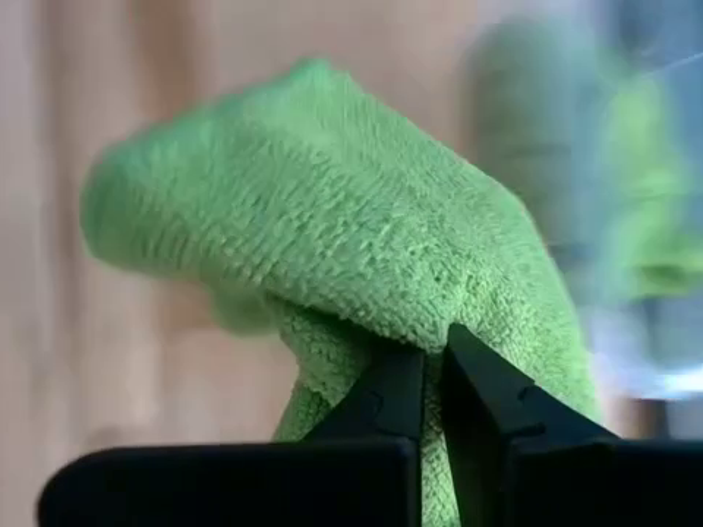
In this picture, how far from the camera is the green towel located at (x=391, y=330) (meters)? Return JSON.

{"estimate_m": 0.095}

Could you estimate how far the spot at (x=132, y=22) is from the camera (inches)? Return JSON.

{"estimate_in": 11.4}

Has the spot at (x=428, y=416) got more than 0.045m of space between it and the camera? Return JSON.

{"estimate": true}

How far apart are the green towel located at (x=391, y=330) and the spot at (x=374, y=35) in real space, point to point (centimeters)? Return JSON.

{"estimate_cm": 28.5}

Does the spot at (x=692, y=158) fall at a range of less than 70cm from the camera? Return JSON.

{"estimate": true}

